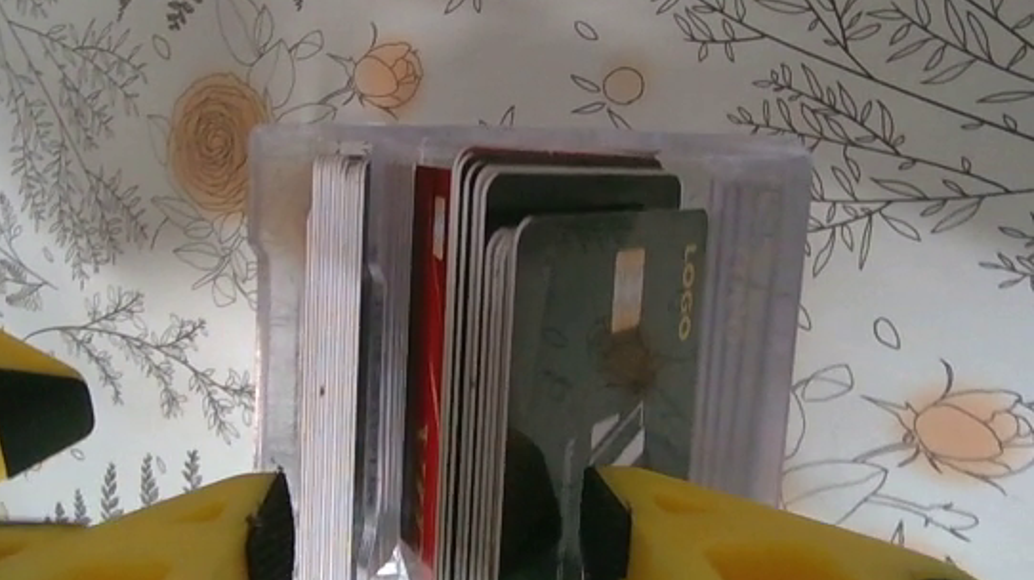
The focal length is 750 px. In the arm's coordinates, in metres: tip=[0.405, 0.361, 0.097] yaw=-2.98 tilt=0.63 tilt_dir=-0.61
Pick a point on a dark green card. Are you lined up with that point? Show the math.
Dark green card: pixel (605, 334)
Spot straight below the gripper: (460, 485)
Gap right in the picture ≈ 0.015 m
Gap up in the picture ≈ 0.019 m
Picture right, in the arm's axes = (cos(yaw), sin(yaw)) = (cos(-2.98), sin(-2.98)) = (-0.987, -0.161)
Picture up, in the arm's axes = (-sin(yaw), cos(yaw)) = (0.161, -0.987)
Move = gap right × picture right + gap up × picture up = 0.015 × (-0.987, -0.161) + 0.019 × (0.161, -0.987) = (-0.012, -0.021) m
Target = tip + move = (0.405, 0.361) + (-0.012, -0.021) = (0.393, 0.340) m
Length of the move = √((-0.012)² + (-0.021)²) = 0.024 m
Lined up (within 0.02 m)? 0.024 ≥ 0.02, so no
